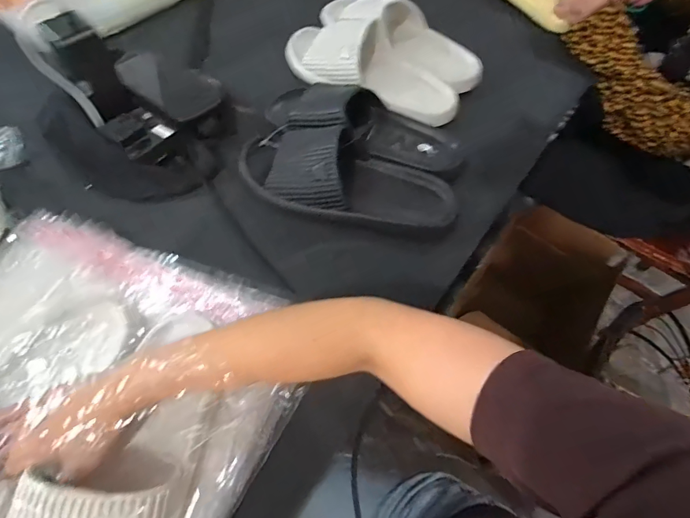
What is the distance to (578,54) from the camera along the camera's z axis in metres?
0.730

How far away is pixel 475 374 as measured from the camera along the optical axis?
288mm

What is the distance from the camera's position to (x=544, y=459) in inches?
9.28

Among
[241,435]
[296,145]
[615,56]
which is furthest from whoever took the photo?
[615,56]

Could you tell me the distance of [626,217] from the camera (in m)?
0.982

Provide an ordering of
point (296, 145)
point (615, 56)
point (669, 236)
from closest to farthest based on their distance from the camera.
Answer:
point (296, 145) < point (615, 56) < point (669, 236)

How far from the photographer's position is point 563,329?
126.9 centimetres

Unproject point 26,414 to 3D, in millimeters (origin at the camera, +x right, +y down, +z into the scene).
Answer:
(-236, 115, 302)

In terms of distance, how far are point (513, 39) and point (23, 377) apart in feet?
2.954

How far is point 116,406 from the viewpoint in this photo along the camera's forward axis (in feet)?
0.994

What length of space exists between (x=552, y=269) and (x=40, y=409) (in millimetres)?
1228

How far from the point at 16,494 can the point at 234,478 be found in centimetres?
15.4

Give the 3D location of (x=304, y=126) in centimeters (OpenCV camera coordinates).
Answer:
(-5.4, -17.9, 55.0)

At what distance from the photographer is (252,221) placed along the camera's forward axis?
1.680 ft

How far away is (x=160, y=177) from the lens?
1.708ft

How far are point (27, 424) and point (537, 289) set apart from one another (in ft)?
4.178

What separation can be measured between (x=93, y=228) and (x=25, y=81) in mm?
329

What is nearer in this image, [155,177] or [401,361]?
[401,361]

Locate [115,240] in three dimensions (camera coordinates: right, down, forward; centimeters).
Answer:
(-25.6, -2.1, 45.5)

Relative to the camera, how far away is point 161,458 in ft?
1.108

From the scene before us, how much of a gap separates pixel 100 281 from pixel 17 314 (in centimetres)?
7.6

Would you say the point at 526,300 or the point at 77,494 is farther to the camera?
the point at 526,300

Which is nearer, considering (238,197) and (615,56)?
(238,197)
